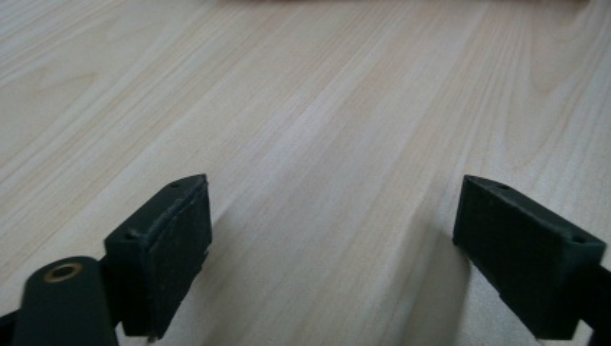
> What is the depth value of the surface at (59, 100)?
about 13.1 centimetres
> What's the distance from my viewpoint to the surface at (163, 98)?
about 13.1 centimetres
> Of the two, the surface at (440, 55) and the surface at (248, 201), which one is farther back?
the surface at (440, 55)
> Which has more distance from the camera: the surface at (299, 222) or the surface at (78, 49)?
the surface at (78, 49)
